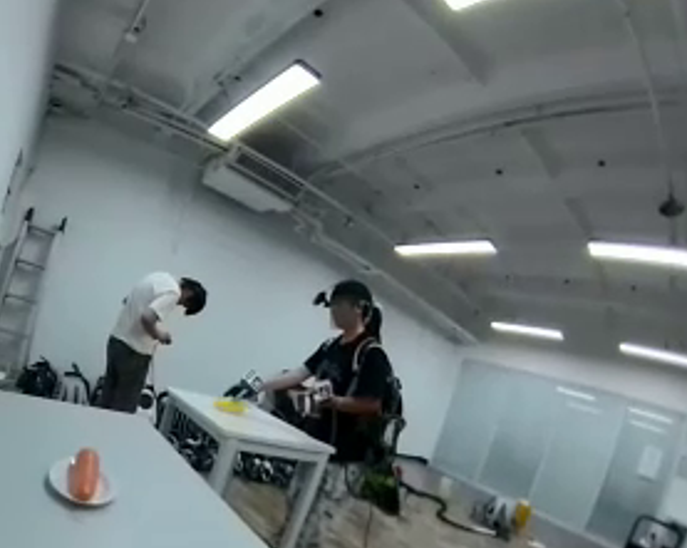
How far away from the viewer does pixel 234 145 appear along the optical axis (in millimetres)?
3704

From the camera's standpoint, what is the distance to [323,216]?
4967mm

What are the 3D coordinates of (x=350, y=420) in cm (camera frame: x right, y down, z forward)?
(6.0, 65.0, 167.4)

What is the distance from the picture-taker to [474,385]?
7098mm

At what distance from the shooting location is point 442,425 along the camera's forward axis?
7019 mm

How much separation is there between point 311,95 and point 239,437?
3.11m

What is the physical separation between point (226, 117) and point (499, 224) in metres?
3.74

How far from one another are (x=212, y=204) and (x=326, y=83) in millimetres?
1868

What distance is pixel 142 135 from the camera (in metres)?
3.72

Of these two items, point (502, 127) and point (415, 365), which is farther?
point (415, 365)

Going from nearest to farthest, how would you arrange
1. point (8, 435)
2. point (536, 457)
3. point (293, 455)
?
point (8, 435) → point (293, 455) → point (536, 457)

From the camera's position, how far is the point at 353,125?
12.433 feet

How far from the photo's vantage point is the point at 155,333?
2114 millimetres

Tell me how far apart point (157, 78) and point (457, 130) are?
8.280 feet

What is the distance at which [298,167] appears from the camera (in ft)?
15.18

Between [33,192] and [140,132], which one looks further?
[140,132]

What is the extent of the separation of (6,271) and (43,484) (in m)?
3.37

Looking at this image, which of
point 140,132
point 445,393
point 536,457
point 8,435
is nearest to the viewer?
point 8,435

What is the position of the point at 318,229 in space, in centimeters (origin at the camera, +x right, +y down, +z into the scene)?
(-29.0, -54.5, 483.9)

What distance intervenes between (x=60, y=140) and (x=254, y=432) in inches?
141.37

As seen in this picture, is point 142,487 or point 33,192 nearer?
point 142,487

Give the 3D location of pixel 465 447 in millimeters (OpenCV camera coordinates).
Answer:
(2372, 2952, 6649)

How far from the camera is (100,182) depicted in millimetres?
3383
